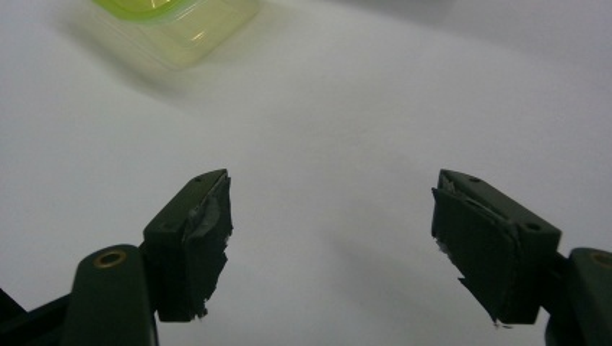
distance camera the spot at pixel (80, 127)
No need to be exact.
0.20 m

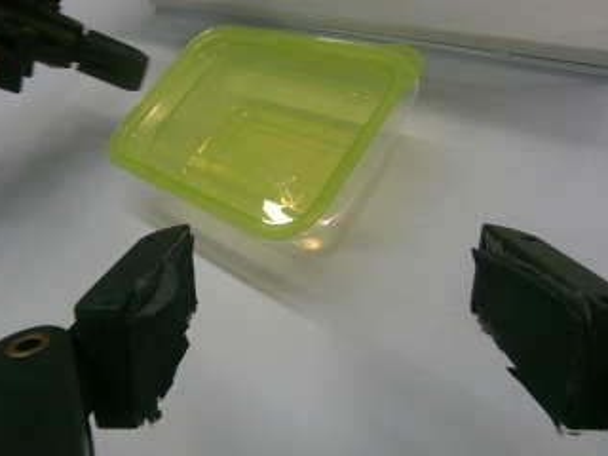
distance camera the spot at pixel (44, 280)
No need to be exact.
0.27 m

